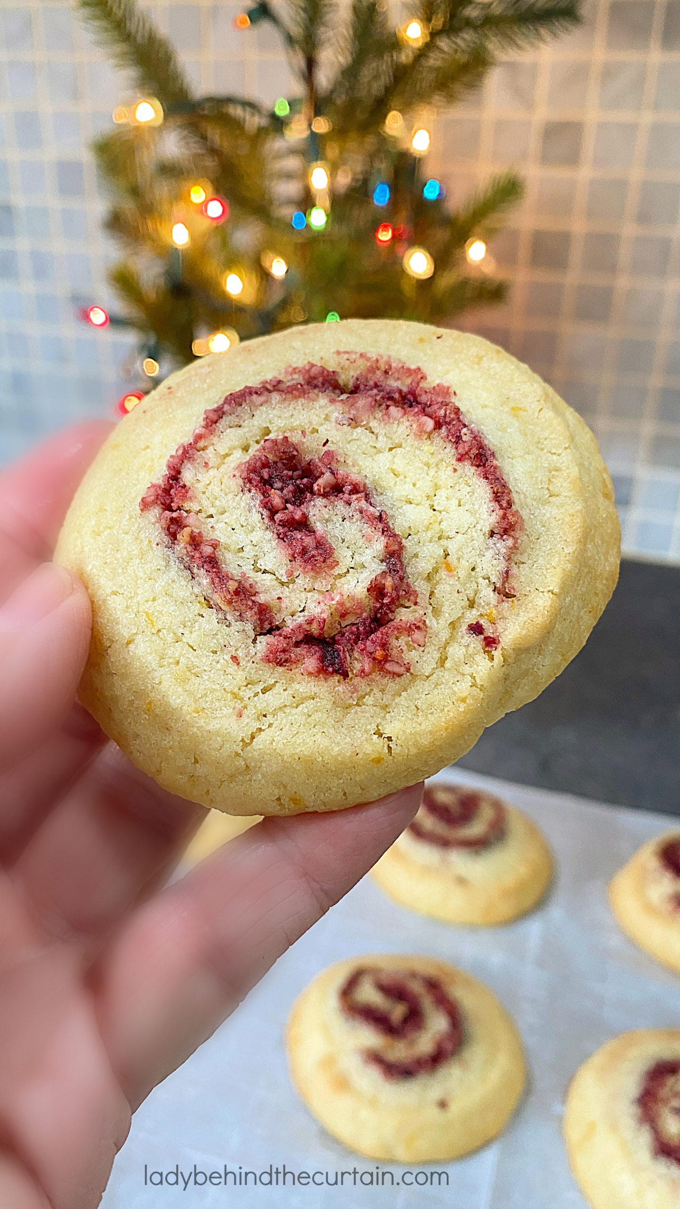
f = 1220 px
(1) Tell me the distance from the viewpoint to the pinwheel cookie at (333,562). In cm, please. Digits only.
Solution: 13.1
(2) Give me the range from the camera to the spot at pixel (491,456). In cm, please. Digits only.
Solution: 13.4
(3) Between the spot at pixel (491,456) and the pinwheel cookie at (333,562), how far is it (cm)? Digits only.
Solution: 2.1
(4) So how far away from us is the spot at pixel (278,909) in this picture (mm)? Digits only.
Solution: 142
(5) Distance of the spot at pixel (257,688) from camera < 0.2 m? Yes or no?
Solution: yes
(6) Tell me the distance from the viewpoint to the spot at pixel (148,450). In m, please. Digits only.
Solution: 0.142
